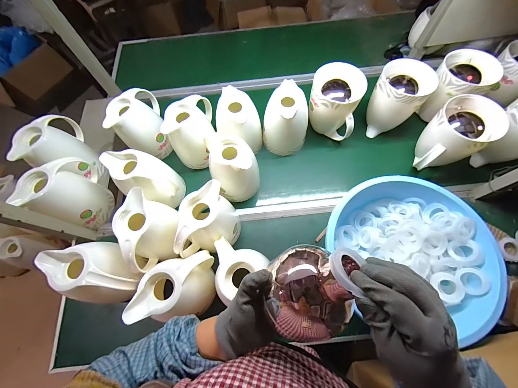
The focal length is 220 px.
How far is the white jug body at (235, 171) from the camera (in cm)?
64.7
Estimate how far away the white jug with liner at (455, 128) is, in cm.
64.3
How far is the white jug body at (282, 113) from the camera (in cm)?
70.3
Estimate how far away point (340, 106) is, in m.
0.644
